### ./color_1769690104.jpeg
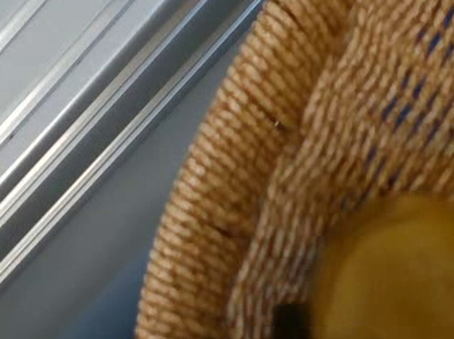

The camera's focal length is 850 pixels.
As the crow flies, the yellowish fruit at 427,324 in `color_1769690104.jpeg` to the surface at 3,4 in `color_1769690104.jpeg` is 21 centimeters.
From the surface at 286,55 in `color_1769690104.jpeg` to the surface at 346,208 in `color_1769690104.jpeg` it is 4 centimeters.
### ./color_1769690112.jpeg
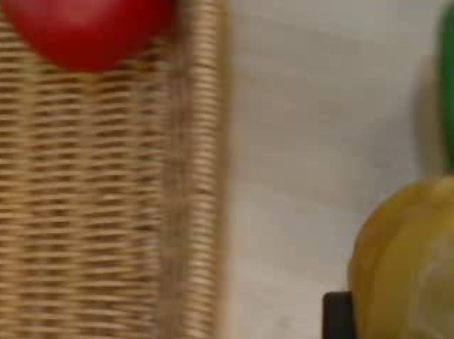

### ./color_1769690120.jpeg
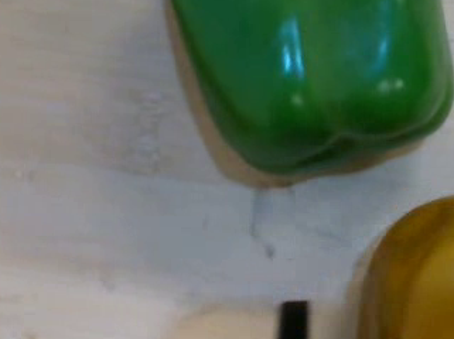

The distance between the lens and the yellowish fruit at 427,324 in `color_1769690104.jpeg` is 18 centimeters.
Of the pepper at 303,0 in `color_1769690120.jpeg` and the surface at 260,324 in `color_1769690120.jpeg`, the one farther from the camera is the surface at 260,324 in `color_1769690120.jpeg`.
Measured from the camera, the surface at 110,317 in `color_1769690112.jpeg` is 35 centimeters away.
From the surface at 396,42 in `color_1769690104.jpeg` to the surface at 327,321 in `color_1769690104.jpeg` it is 7 centimeters.
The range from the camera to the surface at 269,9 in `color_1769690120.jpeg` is 17 centimeters.
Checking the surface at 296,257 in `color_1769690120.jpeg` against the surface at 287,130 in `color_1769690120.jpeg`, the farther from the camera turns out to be the surface at 296,257 in `color_1769690120.jpeg`.
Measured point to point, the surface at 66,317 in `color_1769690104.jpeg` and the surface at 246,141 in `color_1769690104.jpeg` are 16 centimeters apart.
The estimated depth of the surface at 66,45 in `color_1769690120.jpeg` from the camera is 25 centimeters.
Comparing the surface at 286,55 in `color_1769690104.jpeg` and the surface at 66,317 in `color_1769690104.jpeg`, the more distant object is the surface at 66,317 in `color_1769690104.jpeg`.
